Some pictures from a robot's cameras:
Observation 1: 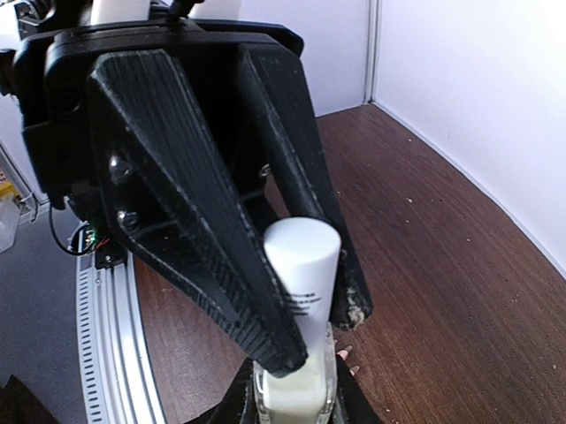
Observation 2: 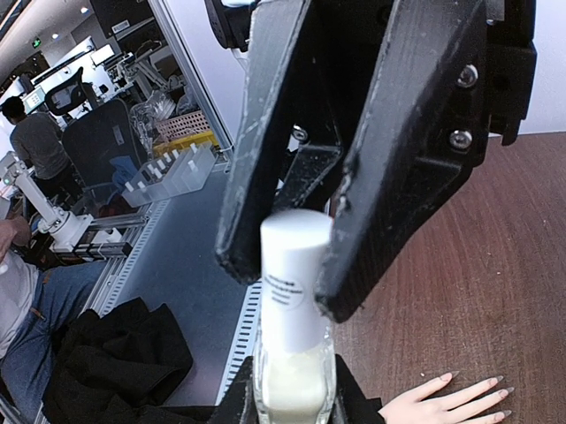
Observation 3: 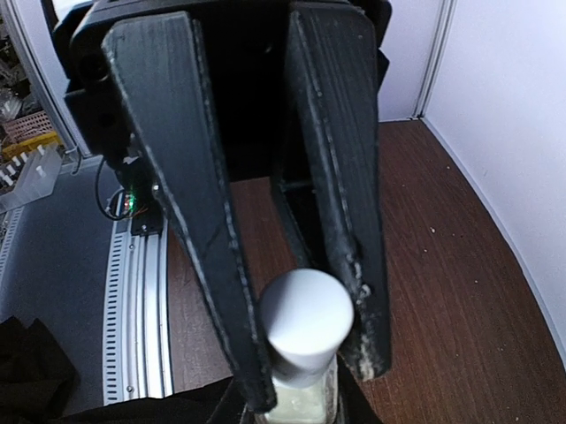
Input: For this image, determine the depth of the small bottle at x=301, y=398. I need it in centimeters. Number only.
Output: 6.1
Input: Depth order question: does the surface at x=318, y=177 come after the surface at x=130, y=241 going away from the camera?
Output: no
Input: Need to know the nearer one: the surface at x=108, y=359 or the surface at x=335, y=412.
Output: surface at x=335, y=412
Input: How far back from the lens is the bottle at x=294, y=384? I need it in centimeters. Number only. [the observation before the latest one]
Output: 6.3
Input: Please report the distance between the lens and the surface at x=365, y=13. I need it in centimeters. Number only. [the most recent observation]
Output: 7.8
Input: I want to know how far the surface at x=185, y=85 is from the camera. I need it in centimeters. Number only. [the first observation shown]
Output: 6.0
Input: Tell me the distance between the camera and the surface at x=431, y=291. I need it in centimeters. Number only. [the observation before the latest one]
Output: 39.7
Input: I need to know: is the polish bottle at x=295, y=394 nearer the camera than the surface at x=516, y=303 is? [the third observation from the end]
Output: yes
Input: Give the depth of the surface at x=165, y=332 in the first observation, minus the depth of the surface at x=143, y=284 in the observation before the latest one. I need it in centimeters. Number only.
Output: -19.3
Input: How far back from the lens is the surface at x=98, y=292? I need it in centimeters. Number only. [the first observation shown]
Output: 44.5
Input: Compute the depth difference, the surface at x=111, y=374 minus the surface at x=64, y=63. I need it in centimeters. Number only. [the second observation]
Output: -223.9
